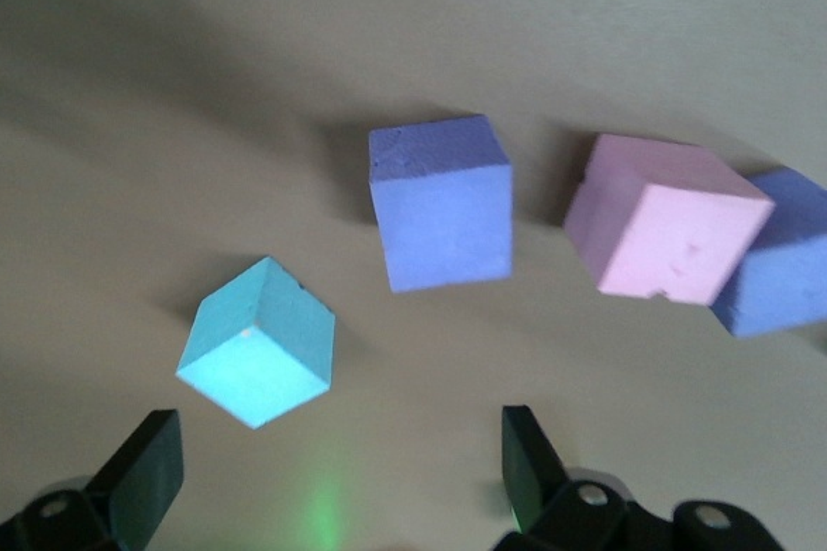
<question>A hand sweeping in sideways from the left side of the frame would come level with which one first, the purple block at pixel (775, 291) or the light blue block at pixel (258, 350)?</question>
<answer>the light blue block</answer>
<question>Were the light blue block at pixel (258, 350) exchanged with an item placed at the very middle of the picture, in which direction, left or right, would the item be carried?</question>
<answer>left</answer>
